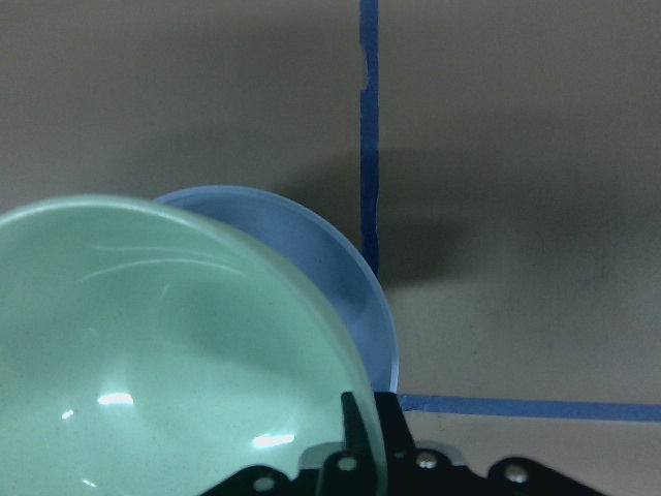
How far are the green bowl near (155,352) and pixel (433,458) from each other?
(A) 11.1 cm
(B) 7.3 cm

A

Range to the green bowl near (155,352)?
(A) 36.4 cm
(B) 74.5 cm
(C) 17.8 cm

C

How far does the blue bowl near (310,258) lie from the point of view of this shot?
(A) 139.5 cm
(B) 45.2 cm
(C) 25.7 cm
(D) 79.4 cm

C

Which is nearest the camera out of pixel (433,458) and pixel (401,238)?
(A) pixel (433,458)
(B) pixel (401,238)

A

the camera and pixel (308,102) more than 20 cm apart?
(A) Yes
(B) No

A

